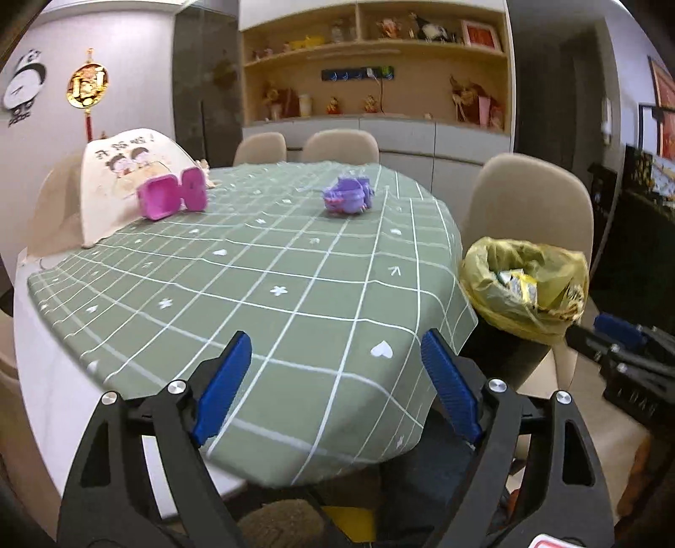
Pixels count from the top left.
What distance is the spot at (454, 123) from the camera at? Use centimeters. Answer in a sentence. -> It's 108.0 cm away.
When you look at this photo, can you tell me which of the two, the worktop @ (295, 295) or the pink box @ (168, 195), is positioned farther away from the camera that took it? Answer in a sentence. -> The pink box is the farther one.
How far back from the lens is the spot at (544, 301)? Use centimeters. Answer in a sentence. -> It's roughly 36.4 cm from the lens.
distance the worktop @ (295, 295) and the spot at (486, 308)
Use centimeters. Tell me briefly. -> Estimated: 27.2 cm.
Are the camera and the spot at (126, 176) more than 30 cm apart? -> Yep
Is the spot at (486, 308) or the spot at (351, 106) the nearer one? Tell me briefly. -> Going with the spot at (486, 308).
